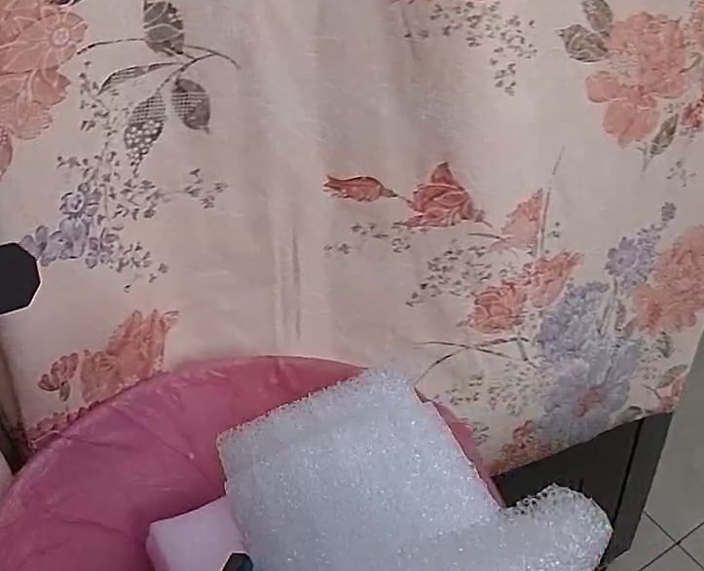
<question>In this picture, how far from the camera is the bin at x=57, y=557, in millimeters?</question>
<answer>272 millimeters</answer>
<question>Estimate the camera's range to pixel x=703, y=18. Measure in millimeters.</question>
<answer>391 millimeters</answer>
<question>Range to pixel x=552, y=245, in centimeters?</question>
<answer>42.4 centimeters</answer>
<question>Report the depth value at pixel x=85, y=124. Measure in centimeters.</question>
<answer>26.2 centimeters</answer>
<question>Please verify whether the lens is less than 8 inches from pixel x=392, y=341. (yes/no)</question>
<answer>No</answer>
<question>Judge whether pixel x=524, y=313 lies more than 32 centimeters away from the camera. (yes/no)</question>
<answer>Yes</answer>
